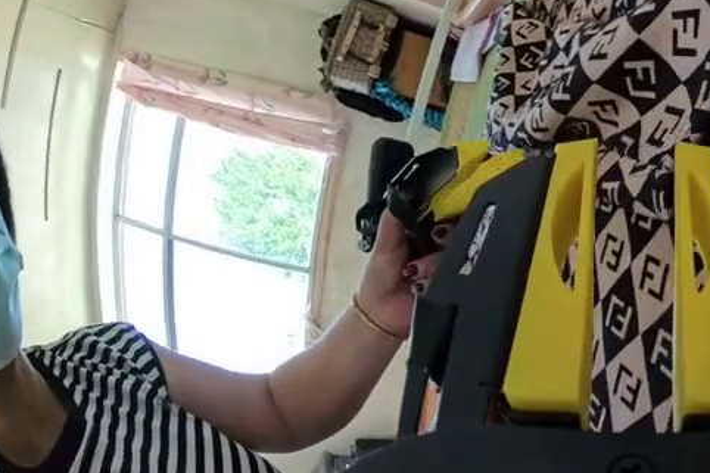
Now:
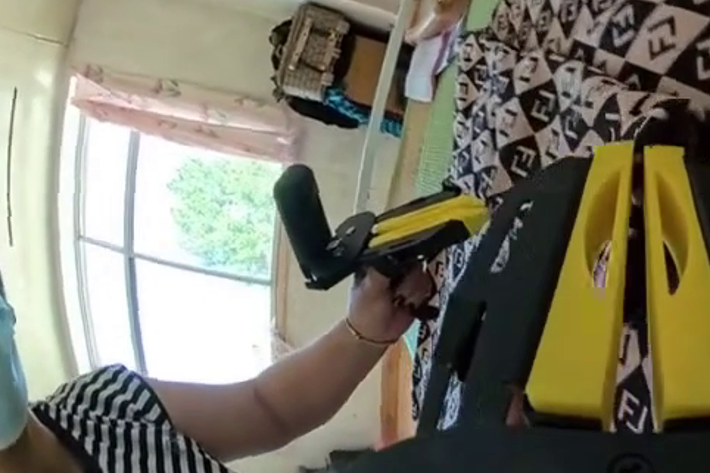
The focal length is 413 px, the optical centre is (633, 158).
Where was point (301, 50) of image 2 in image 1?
[349, 42]
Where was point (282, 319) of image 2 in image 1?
[317, 305]
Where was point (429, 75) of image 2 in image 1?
[475, 56]
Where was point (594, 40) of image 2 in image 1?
out of view
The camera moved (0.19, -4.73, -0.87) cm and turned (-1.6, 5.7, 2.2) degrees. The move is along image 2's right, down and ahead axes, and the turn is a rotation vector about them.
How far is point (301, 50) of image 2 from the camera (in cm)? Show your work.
In image 1: (349, 42)
Lens distortion: too large to triangulate
Estimated depth ≈ 158.8 cm
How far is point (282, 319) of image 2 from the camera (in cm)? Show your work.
In image 1: (317, 305)
Lens distortion: too large to triangulate
Estimated depth ≈ 213.5 cm
